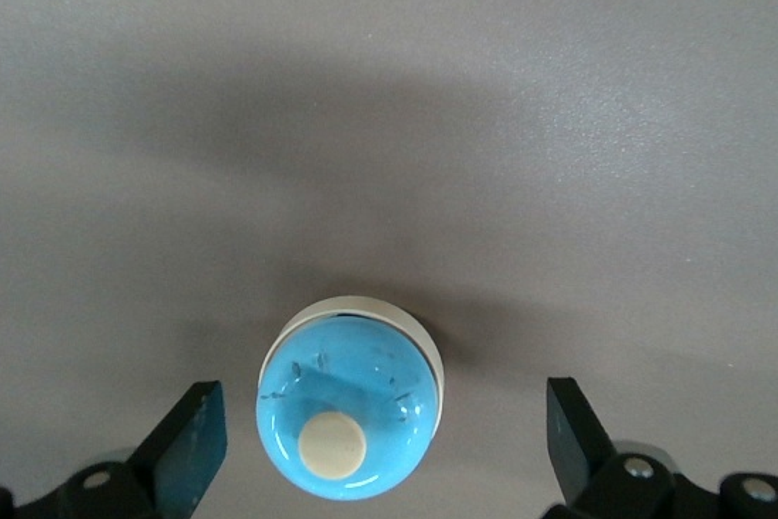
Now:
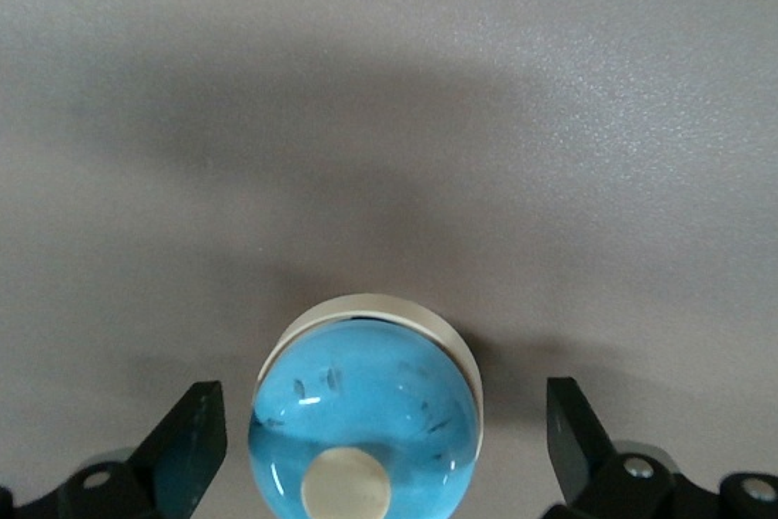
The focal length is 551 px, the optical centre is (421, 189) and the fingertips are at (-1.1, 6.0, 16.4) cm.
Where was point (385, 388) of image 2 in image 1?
[361, 368]
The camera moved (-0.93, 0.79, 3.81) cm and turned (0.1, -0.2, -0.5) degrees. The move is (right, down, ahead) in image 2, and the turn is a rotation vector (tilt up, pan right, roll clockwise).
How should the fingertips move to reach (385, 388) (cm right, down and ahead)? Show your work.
In image 1: (361, 368)
Lens distortion: small
With the camera's turn undone = (361, 368) rotated by (-0.1, 0.2, 0.5) degrees = (361, 368)
Parallax in x = 361 − 385 = -24 px
Pixels from centre = 361 − 421 = -60 px
Depth = (focal length × move right − pixels from centre × move ahead) ÷ parallax = (551 × (-0.93) − (-60) × 3.81) ÷ (-24) = (-512.43 − (-228.6)) ÷ (-24) = -283.83 ÷ (-24) = 11.8 cm
Right of the camera = (x − centre x) × depth ÷ focal length = (385 − 421) × 11.8 ÷ 551 = -0.8 cm
Down from the camera = (y − centre y) × depth ÷ focal length = (388 − 189) × 11.8 ÷ 551 = 4.3 cm
From the fingertips = (right, down, depth) − fingertips = (-0.8, 4.3, 11.8) − (-1.1, 6.0, 16.4) = (0.3, -1.7, -4.6) cm
Between the fingers? no
